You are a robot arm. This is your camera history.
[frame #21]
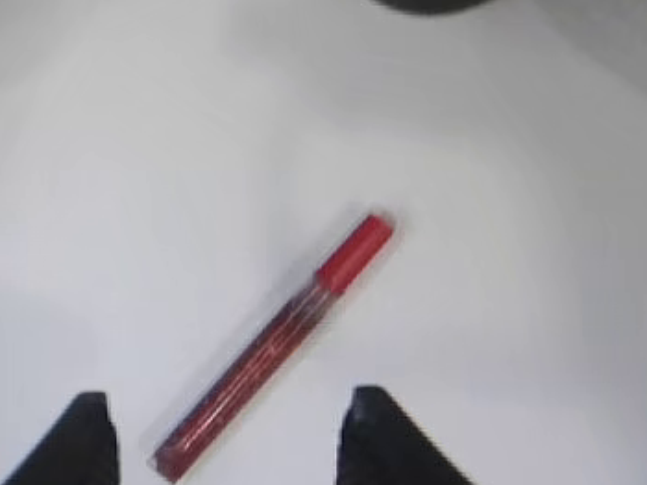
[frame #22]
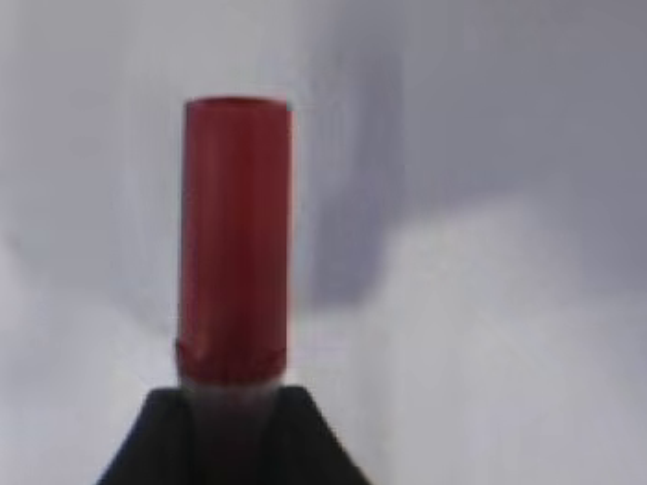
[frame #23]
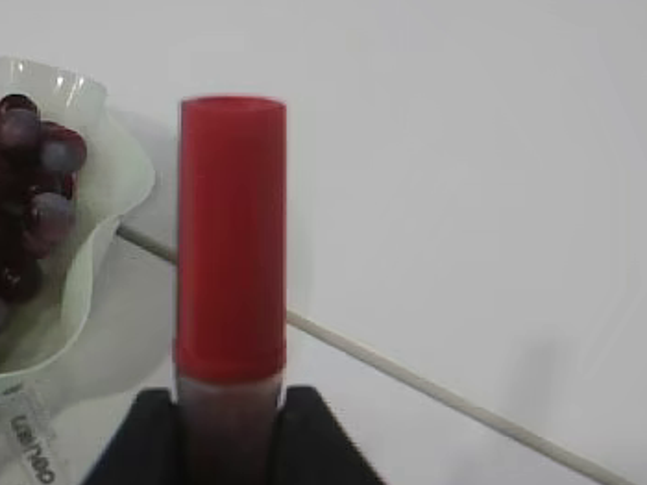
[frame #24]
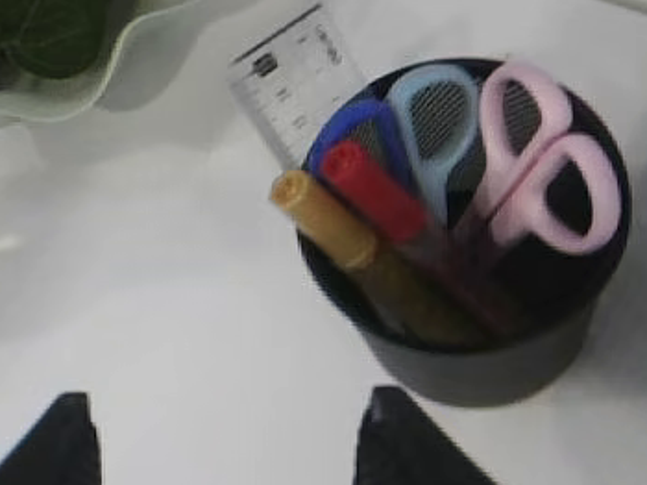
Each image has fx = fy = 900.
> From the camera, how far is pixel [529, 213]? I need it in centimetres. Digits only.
24.4
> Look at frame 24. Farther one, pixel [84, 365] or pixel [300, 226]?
pixel [84, 365]
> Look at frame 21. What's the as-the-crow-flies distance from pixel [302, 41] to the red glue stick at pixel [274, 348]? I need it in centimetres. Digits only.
11.9
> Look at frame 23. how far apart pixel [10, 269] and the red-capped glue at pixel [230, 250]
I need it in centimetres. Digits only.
25.9
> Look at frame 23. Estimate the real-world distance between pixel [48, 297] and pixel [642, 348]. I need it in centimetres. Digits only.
21.2
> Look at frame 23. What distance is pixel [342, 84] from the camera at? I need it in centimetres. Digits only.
42.9
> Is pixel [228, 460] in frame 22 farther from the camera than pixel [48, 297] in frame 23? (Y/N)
N.
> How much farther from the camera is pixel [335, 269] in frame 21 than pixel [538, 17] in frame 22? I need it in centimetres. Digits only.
21.1
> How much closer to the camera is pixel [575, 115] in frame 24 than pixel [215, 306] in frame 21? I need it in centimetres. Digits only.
11.7
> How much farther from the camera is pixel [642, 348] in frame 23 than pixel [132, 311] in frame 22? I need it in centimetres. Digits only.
16.1
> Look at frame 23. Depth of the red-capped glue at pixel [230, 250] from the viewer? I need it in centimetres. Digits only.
9.7
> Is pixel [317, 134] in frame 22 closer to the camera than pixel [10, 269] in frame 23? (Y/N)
Y.
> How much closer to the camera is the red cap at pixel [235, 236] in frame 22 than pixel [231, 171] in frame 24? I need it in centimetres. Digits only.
26.4
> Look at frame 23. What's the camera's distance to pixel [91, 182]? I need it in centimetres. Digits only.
34.2
